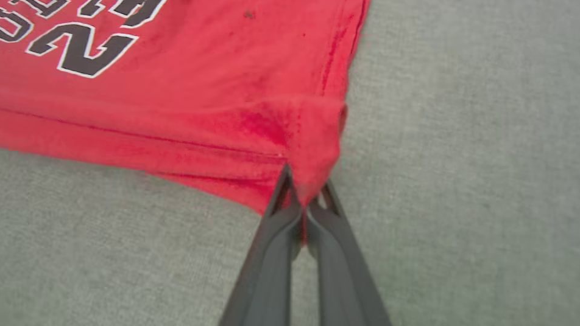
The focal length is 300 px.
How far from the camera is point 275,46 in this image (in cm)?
19.5

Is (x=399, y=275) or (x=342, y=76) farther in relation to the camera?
(x=342, y=76)

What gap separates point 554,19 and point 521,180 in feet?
0.46

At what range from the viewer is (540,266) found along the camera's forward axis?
0.435 ft

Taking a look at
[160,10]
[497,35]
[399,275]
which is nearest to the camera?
[399,275]

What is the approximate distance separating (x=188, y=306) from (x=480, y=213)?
0.15 metres

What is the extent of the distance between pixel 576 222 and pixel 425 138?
8.2cm

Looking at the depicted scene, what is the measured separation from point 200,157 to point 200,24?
11.0cm

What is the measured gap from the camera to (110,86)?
0.621 ft

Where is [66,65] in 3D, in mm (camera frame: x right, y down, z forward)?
(-152, -67, 202)

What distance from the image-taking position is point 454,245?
0.14 metres

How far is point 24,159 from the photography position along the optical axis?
0.601 feet

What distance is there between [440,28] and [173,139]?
187 mm

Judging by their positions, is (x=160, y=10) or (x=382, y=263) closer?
(x=382, y=263)

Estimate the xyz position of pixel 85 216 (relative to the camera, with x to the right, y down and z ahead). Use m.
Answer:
(-0.111, 0.029, 0.164)

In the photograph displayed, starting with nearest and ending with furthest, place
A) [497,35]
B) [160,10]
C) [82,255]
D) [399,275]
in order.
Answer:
1. [399,275]
2. [82,255]
3. [497,35]
4. [160,10]

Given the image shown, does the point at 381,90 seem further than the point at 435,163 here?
Yes

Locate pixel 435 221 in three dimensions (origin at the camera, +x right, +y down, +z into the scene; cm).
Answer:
(7.1, 2.9, 14.4)

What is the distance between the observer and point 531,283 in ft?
0.43

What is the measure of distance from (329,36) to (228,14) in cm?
7.7

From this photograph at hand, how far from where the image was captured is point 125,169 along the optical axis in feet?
0.56

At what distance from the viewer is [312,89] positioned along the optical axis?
0.17m

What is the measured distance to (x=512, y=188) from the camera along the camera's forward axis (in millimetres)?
147
